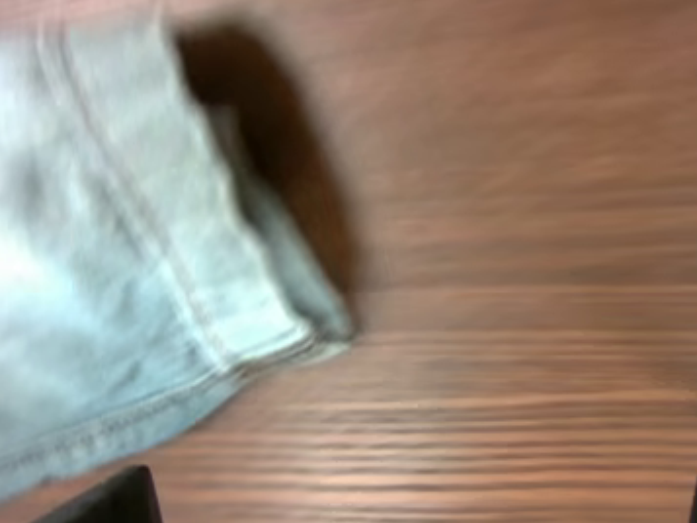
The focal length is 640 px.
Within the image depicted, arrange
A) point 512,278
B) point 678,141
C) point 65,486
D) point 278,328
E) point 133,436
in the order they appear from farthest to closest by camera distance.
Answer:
point 65,486 > point 133,436 > point 278,328 > point 512,278 > point 678,141

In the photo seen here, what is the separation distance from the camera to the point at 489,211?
6.54 inches

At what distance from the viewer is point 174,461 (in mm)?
234

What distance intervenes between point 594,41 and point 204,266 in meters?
0.123

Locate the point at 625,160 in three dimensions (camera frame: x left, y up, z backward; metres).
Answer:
(-0.069, 0.025, -0.149)

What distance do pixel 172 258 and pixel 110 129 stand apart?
0.040 meters

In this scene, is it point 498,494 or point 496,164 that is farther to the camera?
point 498,494

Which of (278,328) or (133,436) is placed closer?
(278,328)

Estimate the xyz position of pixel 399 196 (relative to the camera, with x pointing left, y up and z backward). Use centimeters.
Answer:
(-1.4, 1.8, -17.5)

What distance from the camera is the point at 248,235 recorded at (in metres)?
0.186

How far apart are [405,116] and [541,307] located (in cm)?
6.3

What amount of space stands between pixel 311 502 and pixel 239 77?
13.7 centimetres

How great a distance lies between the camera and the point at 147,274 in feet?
0.656

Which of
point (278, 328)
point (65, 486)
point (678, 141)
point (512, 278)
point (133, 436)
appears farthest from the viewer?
point (65, 486)

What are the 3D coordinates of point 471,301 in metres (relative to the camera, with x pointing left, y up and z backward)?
(-0.035, -0.011, -0.174)

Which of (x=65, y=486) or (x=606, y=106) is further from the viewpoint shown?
(x=65, y=486)

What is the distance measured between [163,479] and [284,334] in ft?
0.286

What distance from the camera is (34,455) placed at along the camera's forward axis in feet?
0.856

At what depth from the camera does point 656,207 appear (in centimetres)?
14.9

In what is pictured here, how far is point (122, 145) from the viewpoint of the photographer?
18.8cm

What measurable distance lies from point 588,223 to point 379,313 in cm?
6.5

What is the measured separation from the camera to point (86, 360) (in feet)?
0.761

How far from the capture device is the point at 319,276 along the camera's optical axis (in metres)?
0.191
